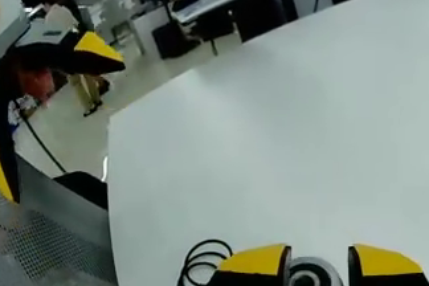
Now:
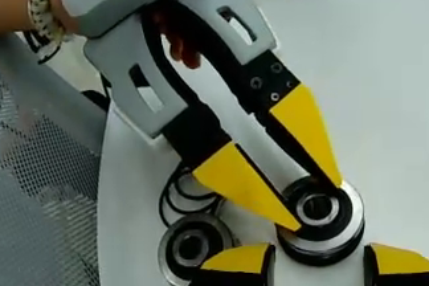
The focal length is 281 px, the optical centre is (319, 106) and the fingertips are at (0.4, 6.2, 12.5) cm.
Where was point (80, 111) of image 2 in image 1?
[81, 210]
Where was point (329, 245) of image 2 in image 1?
out of view
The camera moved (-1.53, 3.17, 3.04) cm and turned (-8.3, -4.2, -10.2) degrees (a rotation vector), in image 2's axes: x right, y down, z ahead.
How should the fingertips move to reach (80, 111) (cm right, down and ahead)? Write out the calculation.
Match in image 1: (81, 210)
Lens distortion: too large to triangulate
Depth by eye ≈ 20.7 cm
Right of the camera ≈ -24.3 cm
Down from the camera ≈ 0.5 cm
From the fingertips = (right, down, depth) - fingertips = (-24.3, 0.5, 20.7) - (0.4, 6.2, 12.5) = (-24.7, -5.7, 8.2) cm
Would the fingertips close on that exact spot? no
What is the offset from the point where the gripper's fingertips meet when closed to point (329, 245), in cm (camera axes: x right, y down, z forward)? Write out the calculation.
Match in image 1: out of view, so can't triangulate
Depth by eye ≈ 11.1 cm
Right of the camera ≈ 0.4 cm
Down from the camera ≈ 6.0 cm
From the fingertips = (right, down, depth) - fingertips = (0.4, 6.0, 11.1) - (0.4, 6.2, 12.5) = (0.0, -0.2, -1.4) cm
Would the fingertips close on that exact spot? yes
